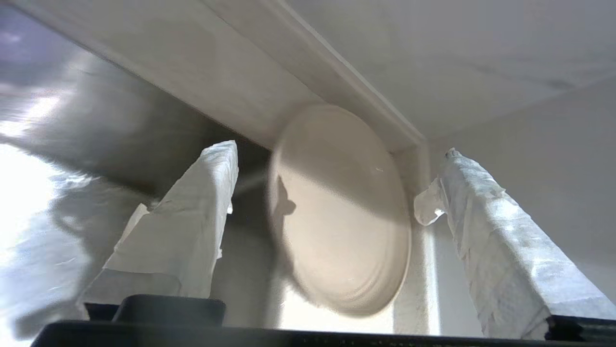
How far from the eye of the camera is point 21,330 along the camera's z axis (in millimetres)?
253

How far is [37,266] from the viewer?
0.917 feet

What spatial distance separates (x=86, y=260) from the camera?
0.306m

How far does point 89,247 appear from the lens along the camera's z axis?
0.311m

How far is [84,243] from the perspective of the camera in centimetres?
31.1

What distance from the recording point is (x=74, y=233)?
0.308 meters

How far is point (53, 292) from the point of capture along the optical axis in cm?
27.7
